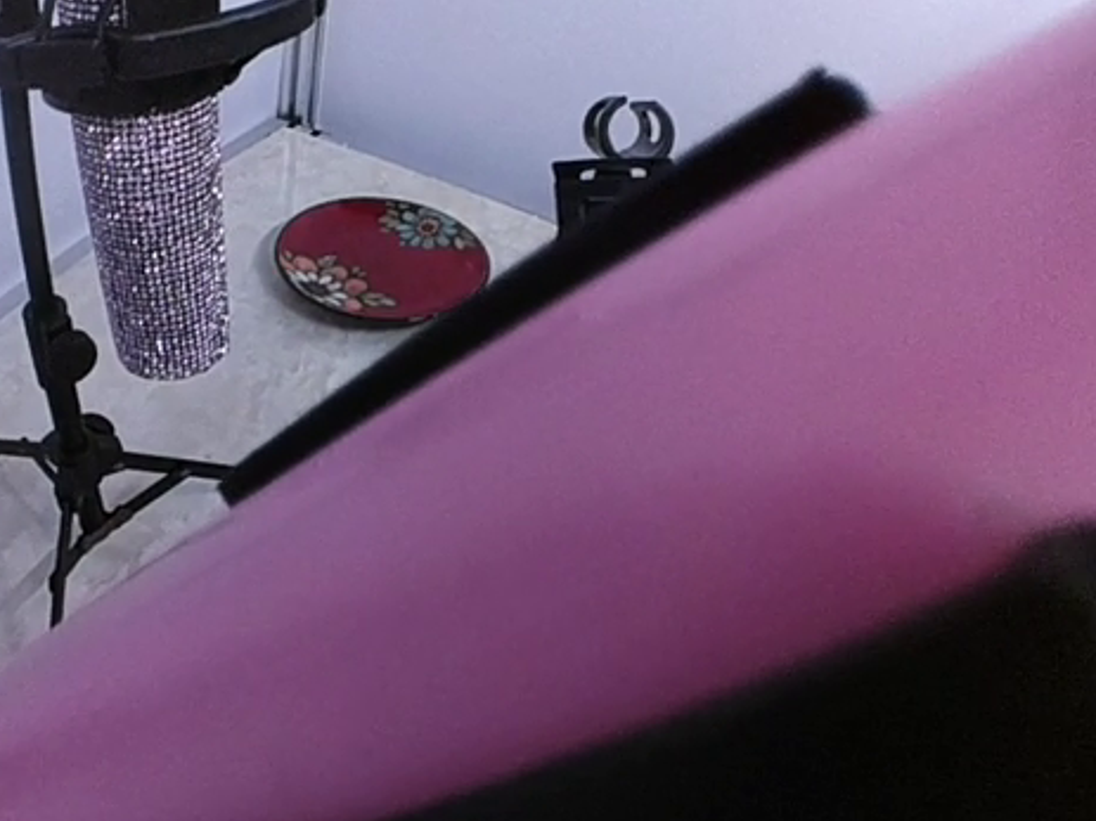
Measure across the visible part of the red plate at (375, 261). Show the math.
Physical span ≈ 15.9 cm
Edge pixels: (275, 261), (488, 261)
Span in the image = 488 - 275 = 213 px
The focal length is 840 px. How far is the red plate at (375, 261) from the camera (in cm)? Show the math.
Distance from the camera = focal length · physical span / span in the image = 840 · 15.9 / 213 = 62.7 cm
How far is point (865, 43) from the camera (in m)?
0.576
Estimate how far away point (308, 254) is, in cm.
59.7
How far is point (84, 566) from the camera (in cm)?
39.6
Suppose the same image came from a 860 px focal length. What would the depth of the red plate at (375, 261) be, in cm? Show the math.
Distance from the camera = focal length · physical span / span in the image = 860 · 15.9 / 213 = 64.2 cm
